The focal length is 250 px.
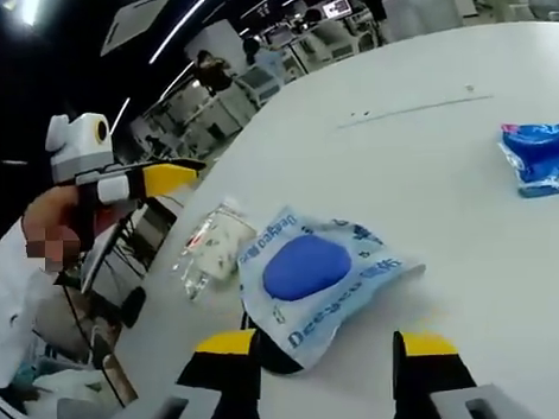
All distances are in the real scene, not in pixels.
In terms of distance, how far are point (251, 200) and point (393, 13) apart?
4.731 feet

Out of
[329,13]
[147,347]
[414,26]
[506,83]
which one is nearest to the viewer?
[506,83]

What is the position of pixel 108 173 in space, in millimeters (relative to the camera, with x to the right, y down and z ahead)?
(-170, -36, 203)

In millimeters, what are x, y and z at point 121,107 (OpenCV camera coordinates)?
(-3726, -2321, 4580)

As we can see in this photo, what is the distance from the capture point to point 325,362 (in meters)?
0.179

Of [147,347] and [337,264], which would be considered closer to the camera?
[337,264]

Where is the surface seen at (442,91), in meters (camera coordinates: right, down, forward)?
(0.271, -0.211, 0.332)

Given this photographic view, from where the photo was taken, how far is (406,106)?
36.4 cm

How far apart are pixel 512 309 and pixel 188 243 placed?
392 mm

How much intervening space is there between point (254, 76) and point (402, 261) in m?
3.024

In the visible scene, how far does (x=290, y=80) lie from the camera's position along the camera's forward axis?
2737 millimetres

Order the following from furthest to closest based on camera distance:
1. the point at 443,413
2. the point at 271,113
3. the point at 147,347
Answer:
the point at 271,113 > the point at 147,347 > the point at 443,413

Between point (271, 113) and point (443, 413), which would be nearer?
point (443, 413)

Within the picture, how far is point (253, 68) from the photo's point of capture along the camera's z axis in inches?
100.80

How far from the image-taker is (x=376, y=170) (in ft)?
0.989

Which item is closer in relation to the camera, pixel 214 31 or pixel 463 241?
pixel 463 241

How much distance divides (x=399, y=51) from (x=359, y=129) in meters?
0.475

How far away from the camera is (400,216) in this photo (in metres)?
0.232

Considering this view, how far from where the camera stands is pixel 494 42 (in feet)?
1.154

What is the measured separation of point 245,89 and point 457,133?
3.479 m

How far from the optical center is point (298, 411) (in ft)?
0.524

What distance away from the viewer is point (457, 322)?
0.440 feet

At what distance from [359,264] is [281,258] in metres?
0.087
